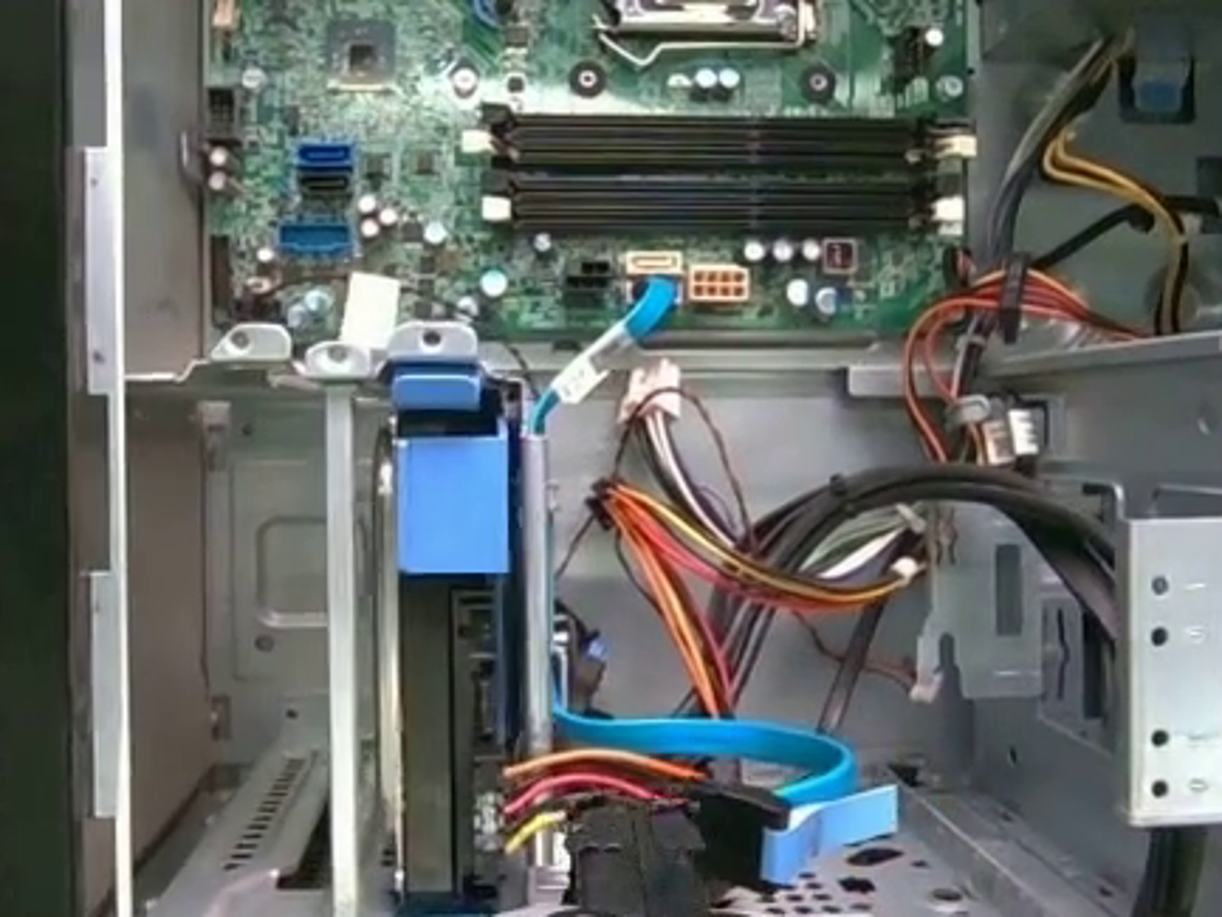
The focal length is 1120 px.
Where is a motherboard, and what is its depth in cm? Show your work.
Pixel: (588, 18)
Endpoints: (207, 39), (963, 39)
Size in the image = 963 − 207 = 756 px
Real size ≈ 24.6 cm
Depth = focal length × real size ÷ size in the image = 1120 × 24.6 ÷ 756 = 36.4 cm
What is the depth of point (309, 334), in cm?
35.5
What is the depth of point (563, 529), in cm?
36.7
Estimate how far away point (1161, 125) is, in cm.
38.0
